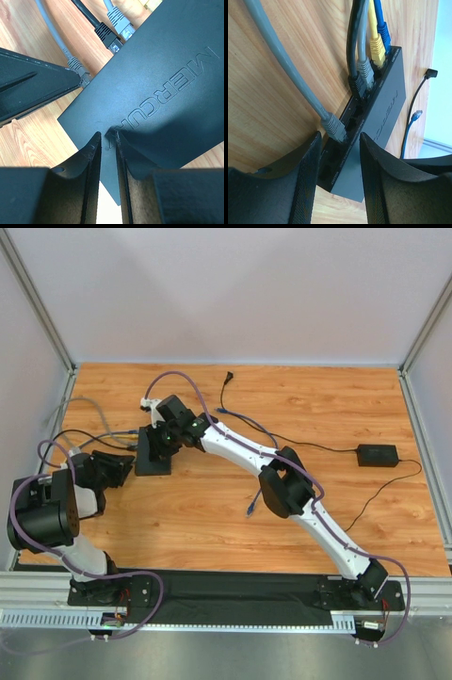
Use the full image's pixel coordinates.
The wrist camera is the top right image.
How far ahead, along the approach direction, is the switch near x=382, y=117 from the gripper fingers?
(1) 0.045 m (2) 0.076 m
1
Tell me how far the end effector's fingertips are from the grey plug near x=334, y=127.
0.014 m
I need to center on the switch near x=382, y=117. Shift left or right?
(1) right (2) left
1
